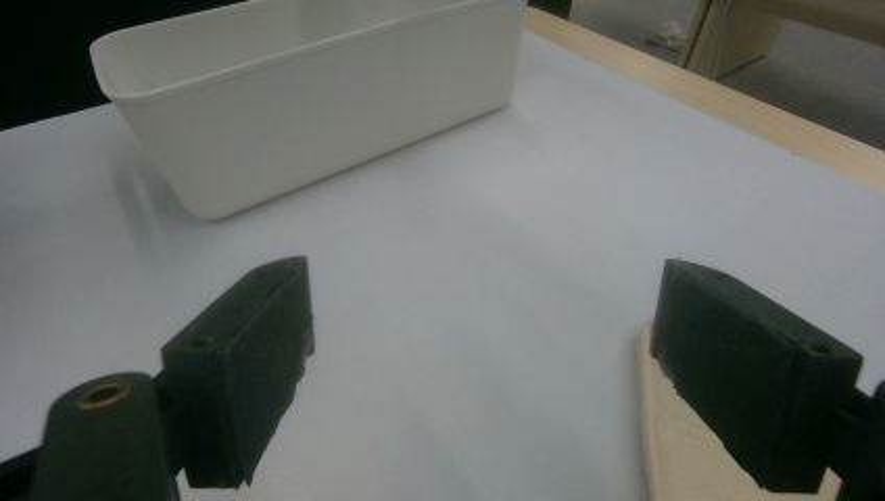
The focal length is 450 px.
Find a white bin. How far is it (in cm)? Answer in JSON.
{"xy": [268, 90], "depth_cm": 25.2}
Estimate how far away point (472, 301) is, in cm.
24.6
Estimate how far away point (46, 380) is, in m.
0.220
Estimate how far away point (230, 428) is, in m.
0.066
